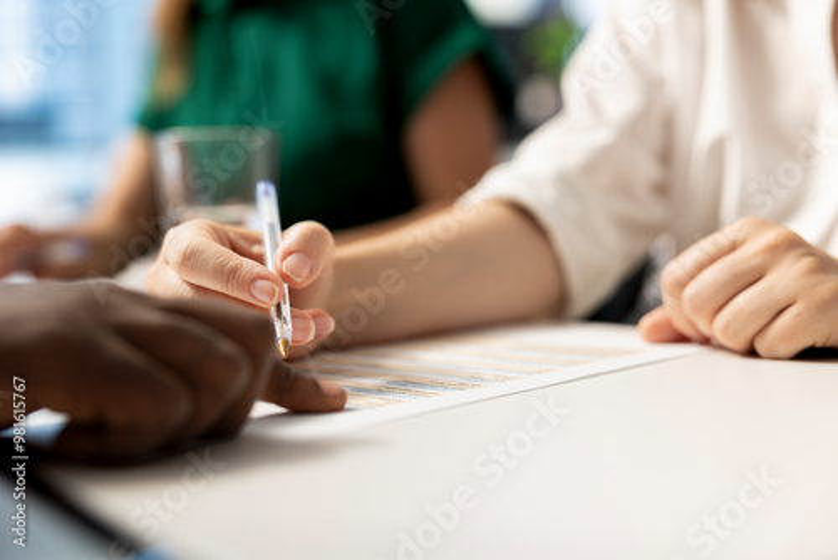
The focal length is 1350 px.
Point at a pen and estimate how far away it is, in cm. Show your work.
Location: (270, 254)
Edge pixels: (263, 181), (287, 356)
Span in pixels = sqrt((287 - 263)^2 + (356 - 181)^2) = 177 px
Actual span ≈ 9.9 cm
Depth = focal length * actual span / span in pixels = 1350 * 9.9 / 177 = 75.5 cm
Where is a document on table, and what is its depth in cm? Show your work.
Location: (470, 368)
Edge pixels: (255, 411), (698, 347)
Span in pixels = sqrt((698 - 255)^2 + (411 - 347)^2) = 448 px
Actual span ≈ 26.3 cm
Depth = focal length * actual span / span in pixels = 1350 * 26.3 / 448 = 79.3 cm
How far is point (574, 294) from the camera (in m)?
1.003
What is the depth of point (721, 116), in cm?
97.8
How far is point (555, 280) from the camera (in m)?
0.995
